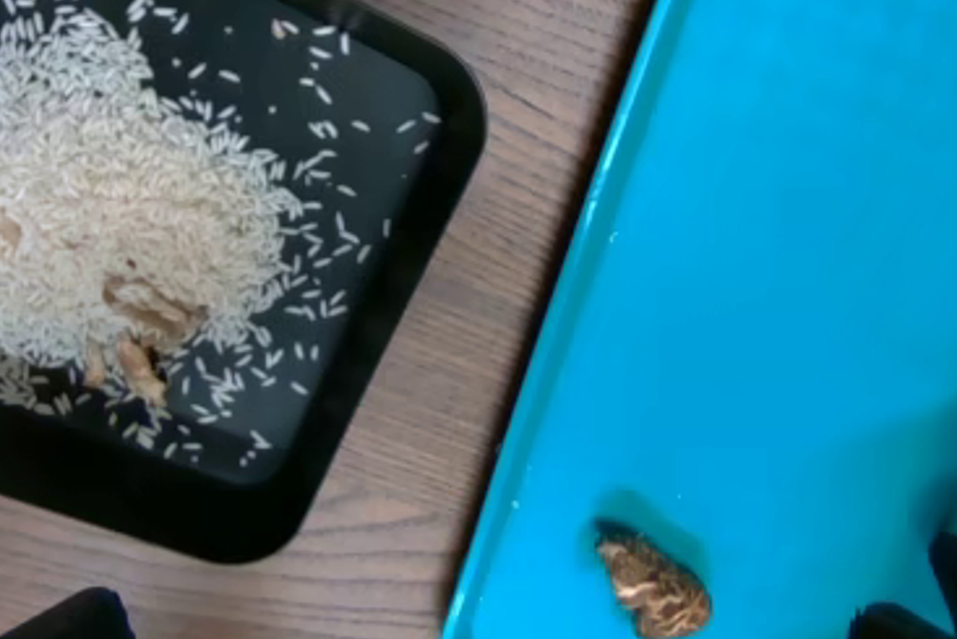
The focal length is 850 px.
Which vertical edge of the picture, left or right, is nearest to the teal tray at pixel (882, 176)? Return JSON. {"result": "right"}
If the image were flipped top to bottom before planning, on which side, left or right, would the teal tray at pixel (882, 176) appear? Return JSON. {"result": "right"}
